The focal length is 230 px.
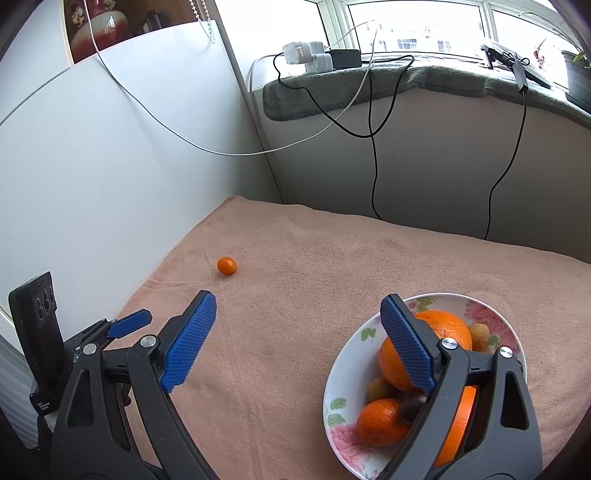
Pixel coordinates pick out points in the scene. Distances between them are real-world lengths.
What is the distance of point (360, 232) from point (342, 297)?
9.9cm

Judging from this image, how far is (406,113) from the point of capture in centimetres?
28.9

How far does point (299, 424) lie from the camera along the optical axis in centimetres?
15.5

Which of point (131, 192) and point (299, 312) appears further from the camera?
point (131, 192)

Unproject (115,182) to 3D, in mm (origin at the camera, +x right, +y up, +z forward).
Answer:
(-275, 86, 261)

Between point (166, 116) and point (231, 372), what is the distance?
15.49 inches

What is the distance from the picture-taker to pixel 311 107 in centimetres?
37.5

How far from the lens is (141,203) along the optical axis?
1.016ft

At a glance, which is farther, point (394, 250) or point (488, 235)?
point (488, 235)

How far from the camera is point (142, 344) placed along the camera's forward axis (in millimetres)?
65

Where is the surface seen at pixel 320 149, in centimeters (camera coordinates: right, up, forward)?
(5.0, 18.2, 43.2)

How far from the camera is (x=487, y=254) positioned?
21.2 centimetres

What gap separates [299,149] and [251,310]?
348 millimetres

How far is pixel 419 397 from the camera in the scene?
10.3 centimetres

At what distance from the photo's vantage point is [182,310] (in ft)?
0.94

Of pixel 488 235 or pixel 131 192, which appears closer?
pixel 131 192

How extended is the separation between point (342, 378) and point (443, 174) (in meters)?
0.35

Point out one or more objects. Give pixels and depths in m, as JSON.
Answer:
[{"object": "floral plate", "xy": [345, 374], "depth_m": 0.162}]
